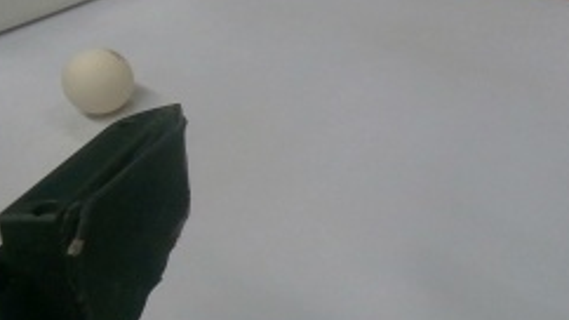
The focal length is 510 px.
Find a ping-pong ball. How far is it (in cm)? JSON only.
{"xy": [99, 83], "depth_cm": 29.3}
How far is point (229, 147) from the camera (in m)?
0.28
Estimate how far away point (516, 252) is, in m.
0.22
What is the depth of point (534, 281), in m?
0.20
